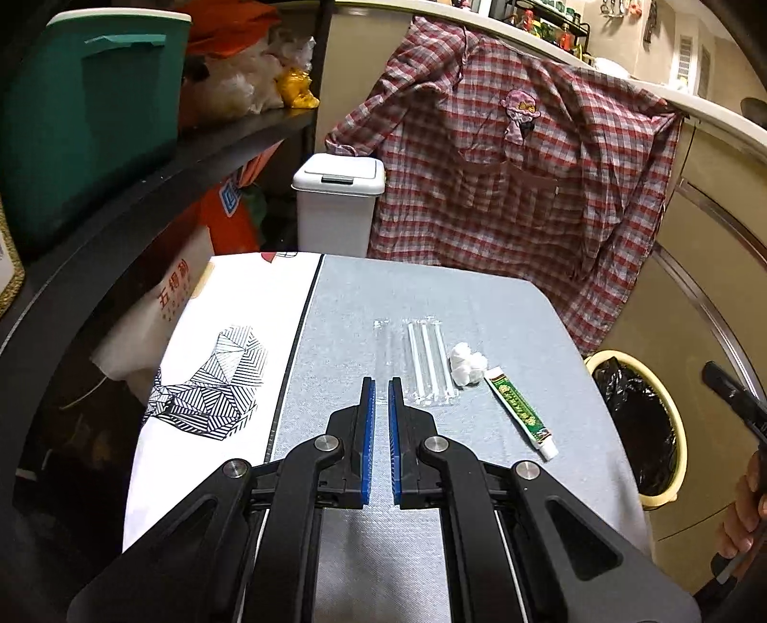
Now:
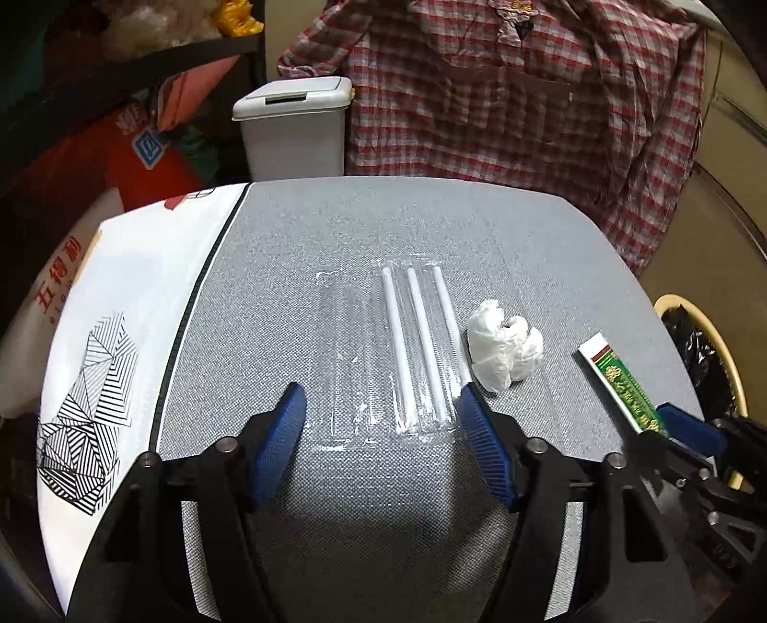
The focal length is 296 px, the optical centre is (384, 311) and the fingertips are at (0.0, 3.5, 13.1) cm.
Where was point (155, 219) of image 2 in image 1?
[258, 266]
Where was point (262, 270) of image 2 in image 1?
[342, 315]
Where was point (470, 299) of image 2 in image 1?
[453, 343]
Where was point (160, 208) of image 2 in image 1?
[259, 258]
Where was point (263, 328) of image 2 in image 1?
[345, 345]
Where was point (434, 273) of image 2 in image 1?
[435, 328]
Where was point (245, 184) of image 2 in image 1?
[319, 253]
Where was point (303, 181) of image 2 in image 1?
[360, 260]
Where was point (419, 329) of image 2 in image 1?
[426, 355]
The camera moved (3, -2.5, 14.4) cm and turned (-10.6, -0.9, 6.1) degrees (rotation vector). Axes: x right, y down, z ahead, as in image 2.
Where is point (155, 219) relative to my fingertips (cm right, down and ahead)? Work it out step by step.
Same point in image 1: (258, 266)
Lens distortion: too large to triangulate
Depth by eye ≈ 18.0 cm
Right of the camera ≈ -18.9 cm
Down from the camera ≈ -7.6 cm
Offset = (right, down, depth) − fingertips = (-18.9, -7.6, 18.0) − (0.0, 3.5, 13.1) = (-18.9, -11.1, 4.9) cm
Between the fingers? no
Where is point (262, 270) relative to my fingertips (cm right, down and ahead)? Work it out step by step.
Same point in image 1: (342, 315)
Lens distortion: too large to triangulate
Depth by eye ≈ 16.4 cm
Right of the camera ≈ -7.2 cm
Down from the camera ≈ -2.5 cm
Offset = (right, down, depth) − fingertips = (-7.2, -2.5, 16.4) − (0.0, 3.5, 13.1) = (-7.2, -6.0, 3.3) cm
Between the fingers? no
